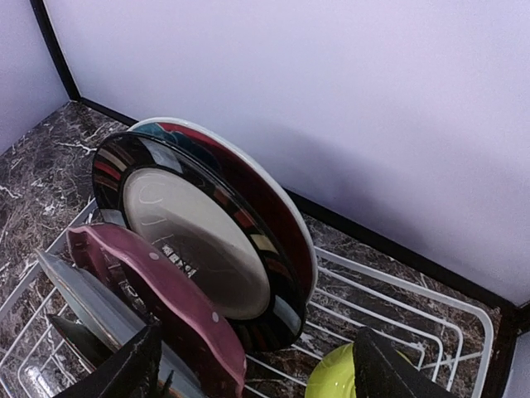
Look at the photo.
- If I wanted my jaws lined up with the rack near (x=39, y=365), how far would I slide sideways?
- left 288 mm
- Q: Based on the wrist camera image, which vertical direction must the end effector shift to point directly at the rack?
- down
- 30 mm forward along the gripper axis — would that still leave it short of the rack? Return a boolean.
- true
